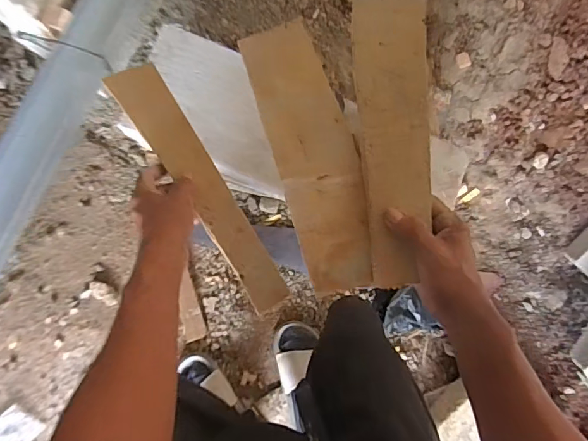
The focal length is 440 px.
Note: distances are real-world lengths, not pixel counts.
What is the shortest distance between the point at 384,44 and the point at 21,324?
2.877 ft

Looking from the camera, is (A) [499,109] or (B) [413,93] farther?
(A) [499,109]

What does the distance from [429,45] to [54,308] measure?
1005 millimetres

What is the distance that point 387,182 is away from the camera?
1.372ft

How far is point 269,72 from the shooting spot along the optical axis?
43.3cm

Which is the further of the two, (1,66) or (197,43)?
(1,66)

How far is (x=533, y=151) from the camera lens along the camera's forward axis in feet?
3.33

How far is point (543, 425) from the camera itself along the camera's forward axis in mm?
350

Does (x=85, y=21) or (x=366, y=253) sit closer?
(x=366, y=253)

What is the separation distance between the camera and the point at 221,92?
0.76 meters

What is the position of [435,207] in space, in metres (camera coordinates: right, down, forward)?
(0.134, -0.013, 0.419)

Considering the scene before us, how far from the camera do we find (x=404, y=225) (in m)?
0.40

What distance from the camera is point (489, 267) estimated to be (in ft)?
3.36

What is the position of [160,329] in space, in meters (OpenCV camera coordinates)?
(-0.114, 0.093, 0.387)

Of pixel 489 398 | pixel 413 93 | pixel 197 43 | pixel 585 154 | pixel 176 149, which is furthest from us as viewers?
pixel 585 154

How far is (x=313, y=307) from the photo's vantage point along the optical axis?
3.262ft

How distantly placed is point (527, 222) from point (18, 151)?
40.01 inches

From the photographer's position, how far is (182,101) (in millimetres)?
731

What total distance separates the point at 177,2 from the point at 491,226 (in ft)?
2.80

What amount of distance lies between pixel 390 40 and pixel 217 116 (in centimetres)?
40.2

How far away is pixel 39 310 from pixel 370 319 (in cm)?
69.1

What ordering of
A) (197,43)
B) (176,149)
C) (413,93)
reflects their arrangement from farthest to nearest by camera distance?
(197,43), (176,149), (413,93)

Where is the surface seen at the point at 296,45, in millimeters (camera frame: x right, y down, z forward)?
(3, -172, 428)
